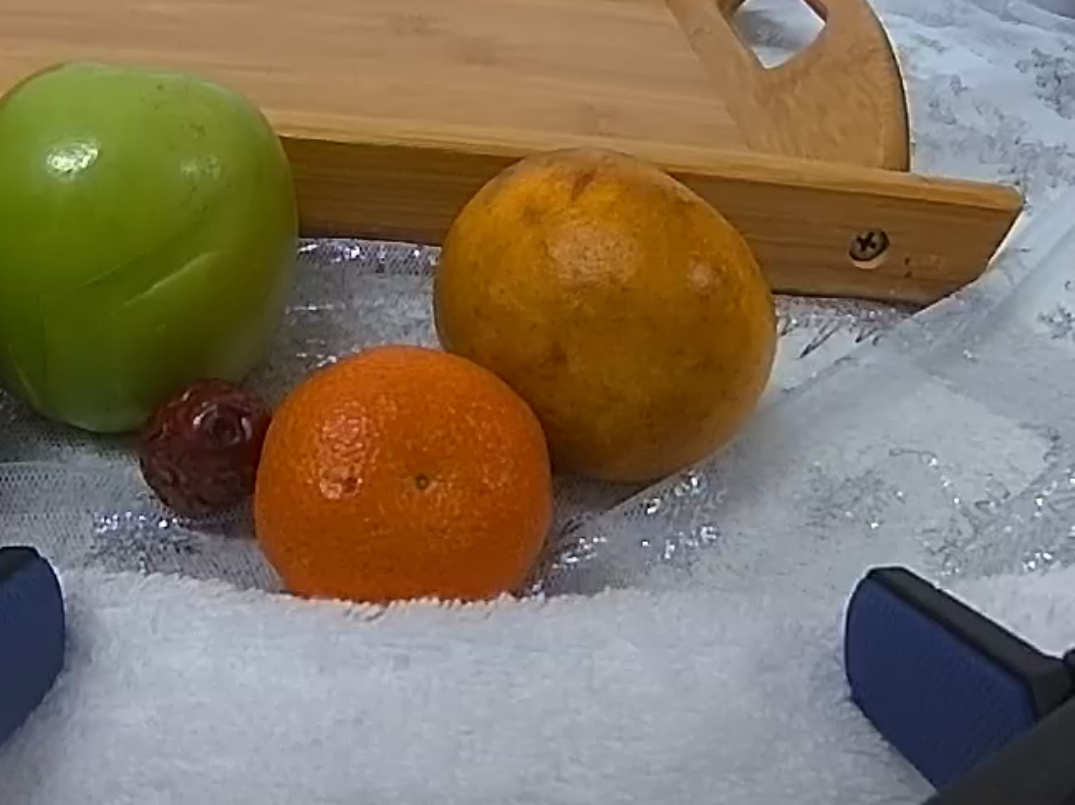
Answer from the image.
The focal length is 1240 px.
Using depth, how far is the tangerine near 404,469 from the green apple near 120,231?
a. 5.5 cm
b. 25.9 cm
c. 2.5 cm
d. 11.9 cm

a. 5.5 cm

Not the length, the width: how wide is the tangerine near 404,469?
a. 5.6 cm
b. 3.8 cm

b. 3.8 cm

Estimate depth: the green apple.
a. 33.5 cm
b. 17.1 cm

b. 17.1 cm

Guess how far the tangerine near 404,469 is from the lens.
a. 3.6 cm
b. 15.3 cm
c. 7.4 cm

b. 15.3 cm

